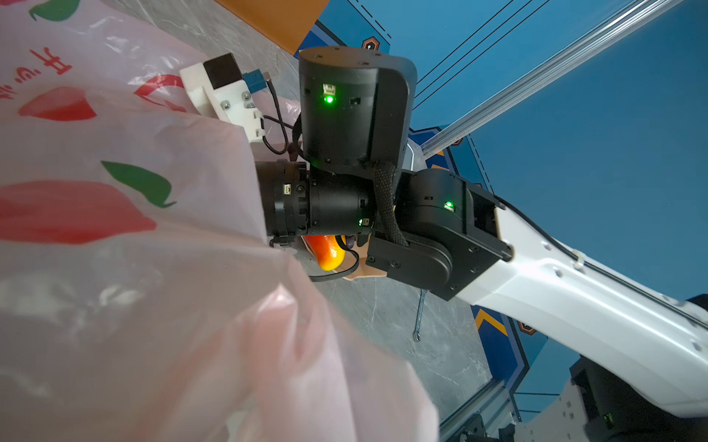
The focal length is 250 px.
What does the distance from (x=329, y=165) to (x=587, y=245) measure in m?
0.770

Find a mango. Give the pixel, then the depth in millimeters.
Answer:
[325,252], 294 millimeters

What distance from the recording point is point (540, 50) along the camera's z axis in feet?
2.206

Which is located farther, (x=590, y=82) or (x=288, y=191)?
(x=590, y=82)

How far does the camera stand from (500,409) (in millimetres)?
619

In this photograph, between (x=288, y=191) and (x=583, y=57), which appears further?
(x=583, y=57)

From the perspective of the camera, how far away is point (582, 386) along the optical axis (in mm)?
252

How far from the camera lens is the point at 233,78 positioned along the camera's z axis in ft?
0.629

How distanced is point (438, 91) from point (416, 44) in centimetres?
18.0

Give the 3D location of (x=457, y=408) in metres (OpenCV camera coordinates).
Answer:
(0.229, 0.366, 0.506)

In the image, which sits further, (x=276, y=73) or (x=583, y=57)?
(x=583, y=57)

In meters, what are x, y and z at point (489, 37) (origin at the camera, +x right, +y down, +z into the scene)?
(0.357, -0.420, 0.612)

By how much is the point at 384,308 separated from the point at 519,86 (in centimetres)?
75.7

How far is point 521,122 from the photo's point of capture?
0.762 metres

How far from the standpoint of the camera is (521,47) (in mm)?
657

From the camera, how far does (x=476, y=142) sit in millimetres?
853

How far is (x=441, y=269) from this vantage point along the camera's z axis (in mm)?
151

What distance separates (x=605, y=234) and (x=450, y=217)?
710mm
